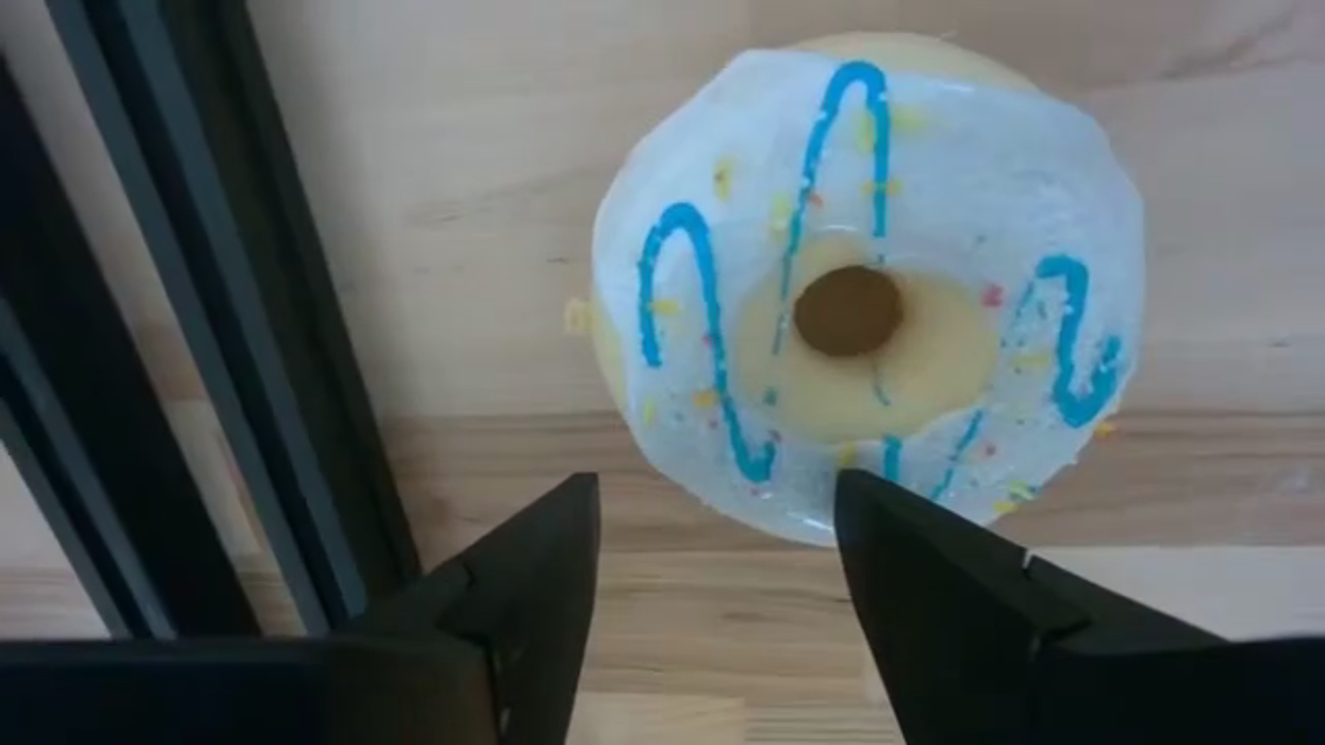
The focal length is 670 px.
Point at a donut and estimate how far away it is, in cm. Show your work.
Location: (872, 255)
Opposite edges: (595, 289), (1141, 289)
Apparent size = 1141 - 595 = 546 px
Real size: about 7.5 cm
Distance from the camera = focal length * real size / apparent size = 670 * 7.5 / 546 = 9.2 cm
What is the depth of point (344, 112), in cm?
11.8
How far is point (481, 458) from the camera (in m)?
0.143
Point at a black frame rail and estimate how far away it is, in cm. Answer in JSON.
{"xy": [168, 58], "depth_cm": 10.5}
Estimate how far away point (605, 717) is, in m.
0.169
